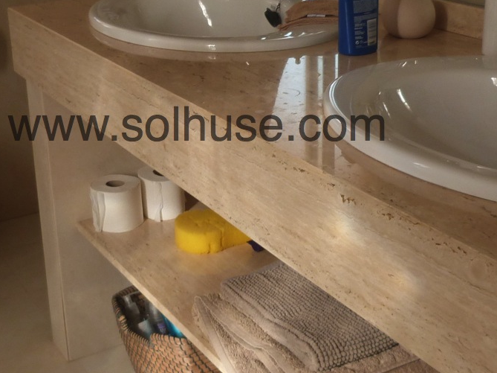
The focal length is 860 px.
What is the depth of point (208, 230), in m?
1.81
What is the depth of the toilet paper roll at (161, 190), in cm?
197.2
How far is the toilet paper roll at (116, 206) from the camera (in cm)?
192.3
